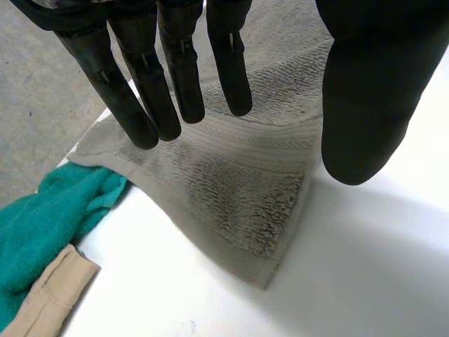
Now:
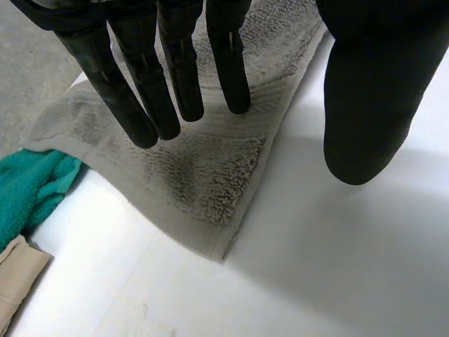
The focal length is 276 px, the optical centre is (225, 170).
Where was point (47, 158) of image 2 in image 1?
[96, 174]
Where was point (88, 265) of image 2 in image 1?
[133, 278]
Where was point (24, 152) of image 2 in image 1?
[71, 165]
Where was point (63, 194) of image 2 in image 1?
[108, 208]
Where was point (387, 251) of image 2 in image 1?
[428, 288]
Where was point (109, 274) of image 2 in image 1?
[154, 288]
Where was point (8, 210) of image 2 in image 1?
[61, 220]
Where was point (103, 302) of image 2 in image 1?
[149, 314]
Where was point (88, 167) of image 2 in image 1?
[133, 184]
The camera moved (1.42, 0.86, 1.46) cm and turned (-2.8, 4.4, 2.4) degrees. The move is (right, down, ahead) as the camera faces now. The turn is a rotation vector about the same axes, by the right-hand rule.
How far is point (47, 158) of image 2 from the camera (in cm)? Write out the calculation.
Same point in image 1: (96, 174)
Lens distortion: small
Without the rotation = (96, 174) rotated by (2.8, -4.4, -2.4) degrees = (69, 166)
Shift in x = 69 - 47 = 22 px
Pixels from centre = 69 - 225 = -156 px
Depth = (focal length · move right - pixels from centre · move ahead) / shift = (276 · 1.42 - (-156) · 1.46) / 22 = (391.92 - (-227.76)) / 22 = 619.68 / 22 = 28.2 cm
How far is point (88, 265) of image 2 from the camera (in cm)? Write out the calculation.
Same point in image 1: (133, 278)
Lens distortion: small
Without the rotation = (133, 278) rotated by (2.8, -4.4, -2.4) degrees = (115, 270)
Shift in x = 115 - 88 = 27 px
Pixels from centre = 115 - 225 = -110 px
Depth = (focal length · move right - pixels from centre · move ahead) / shift = (276 · 1.42 - (-110) · 1.46) / 27 = (391.92 - (-160.6)) / 27 = 552.52 / 27 = 20.5 cm
